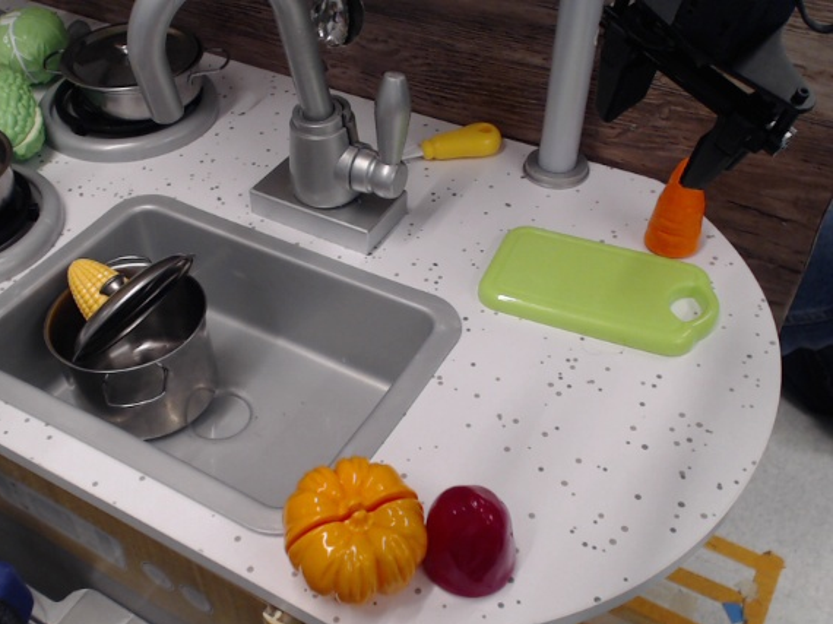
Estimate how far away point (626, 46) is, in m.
0.397
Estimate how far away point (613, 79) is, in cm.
41.5
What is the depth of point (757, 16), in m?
0.355
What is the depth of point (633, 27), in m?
0.395
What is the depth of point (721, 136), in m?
0.380
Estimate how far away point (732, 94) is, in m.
0.382
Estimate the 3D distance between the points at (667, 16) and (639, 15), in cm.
1.8
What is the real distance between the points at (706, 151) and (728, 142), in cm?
1.4
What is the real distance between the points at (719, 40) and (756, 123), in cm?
3.8
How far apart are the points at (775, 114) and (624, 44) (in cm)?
7.2
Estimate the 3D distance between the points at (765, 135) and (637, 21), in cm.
7.6
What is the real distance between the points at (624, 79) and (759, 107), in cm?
7.0
